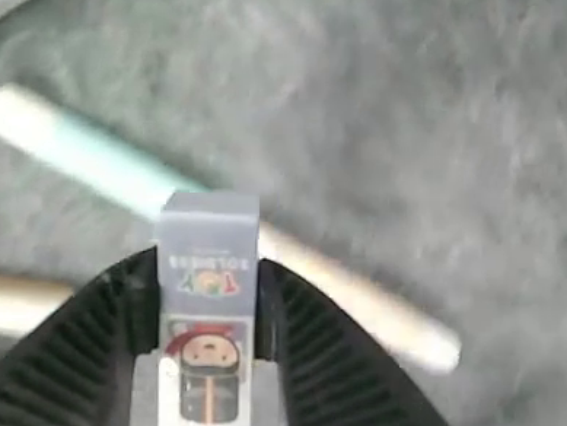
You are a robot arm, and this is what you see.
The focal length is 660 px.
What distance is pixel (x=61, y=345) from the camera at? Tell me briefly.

4.0 inches from the camera.

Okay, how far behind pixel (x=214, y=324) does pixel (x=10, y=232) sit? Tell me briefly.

Roughly 2.0 inches.

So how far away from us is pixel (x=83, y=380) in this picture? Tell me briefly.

Maybe 3.8 inches.

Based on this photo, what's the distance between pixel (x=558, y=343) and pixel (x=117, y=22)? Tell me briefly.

My estimate is 6.0 inches.

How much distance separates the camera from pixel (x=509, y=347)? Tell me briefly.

Roughly 7.8 inches from the viewpoint.

